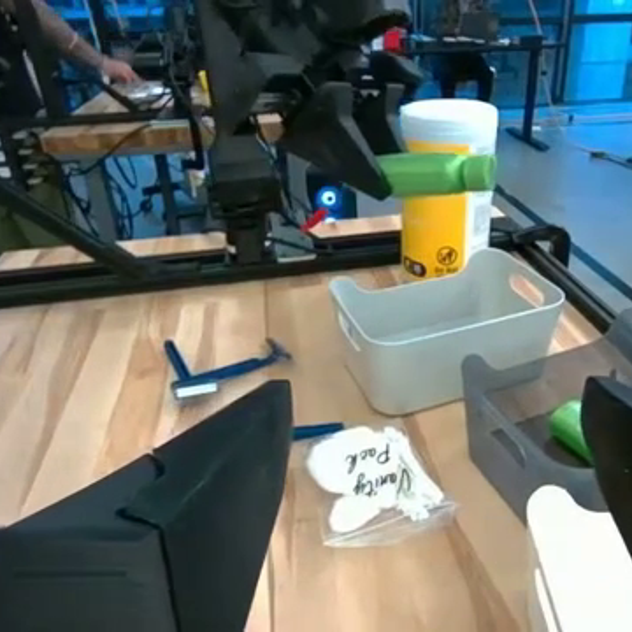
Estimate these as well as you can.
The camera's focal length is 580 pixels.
To line up with the white bin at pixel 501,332, the gripper must shift right.
Counting only the direction the gripper points, the white bin is ahead of the jaw tips by 14.0 inches.
Depth-wise, along the approach, the green tube at pixel 423,174 lies in front of the fingers by 11.7 inches.
The TCP, moving up or down in the tool frame to center on the green tube at pixel 423,174, needs to go 0.3 inches up.
